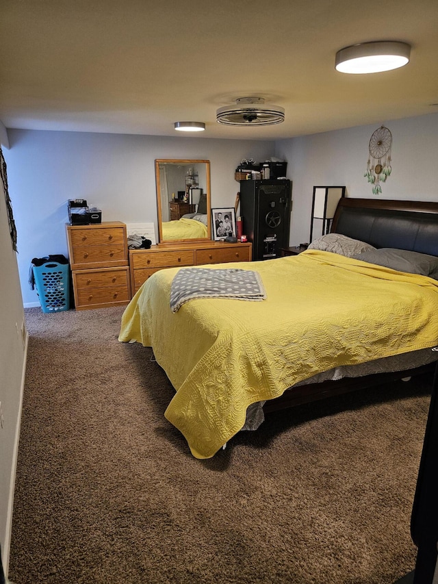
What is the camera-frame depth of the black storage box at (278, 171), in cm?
548.8
